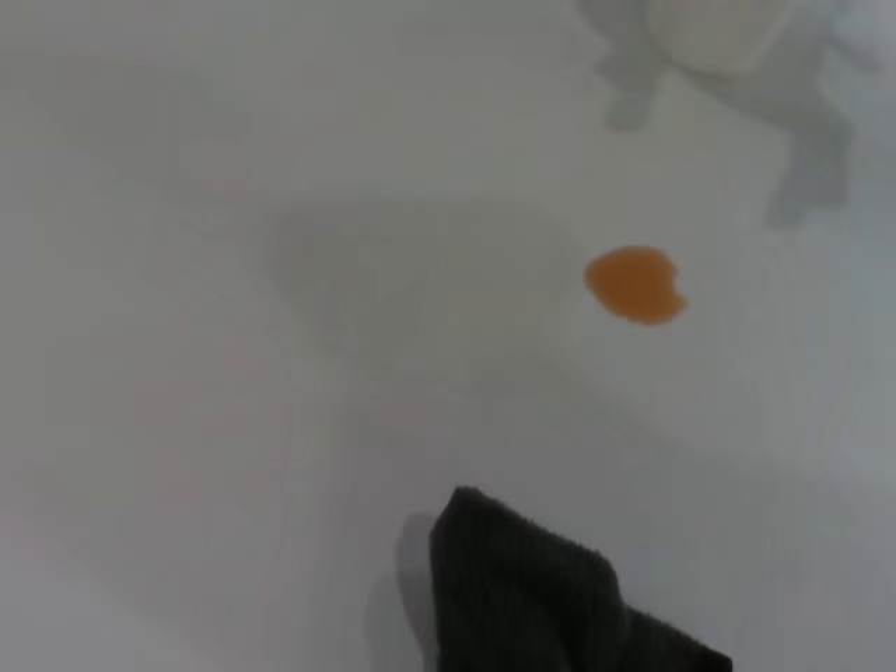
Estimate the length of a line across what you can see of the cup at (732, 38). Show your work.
Real span ≈ 4.8 cm
Opposite edges: (654, 38), (776, 38)
Span in the image = 776 − 654 = 122 px
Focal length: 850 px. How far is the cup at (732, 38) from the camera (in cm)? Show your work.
Depth = focal length × real span / span in the image = 850 × 4.8 / 122 = 33.4 cm
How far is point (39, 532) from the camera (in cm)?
21.0
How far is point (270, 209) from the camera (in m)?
0.277
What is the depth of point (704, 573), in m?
0.237
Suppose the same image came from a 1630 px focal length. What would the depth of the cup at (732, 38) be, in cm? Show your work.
Depth = focal length × real span / span in the image = 1630 × 4.8 / 122 = 64.1 cm
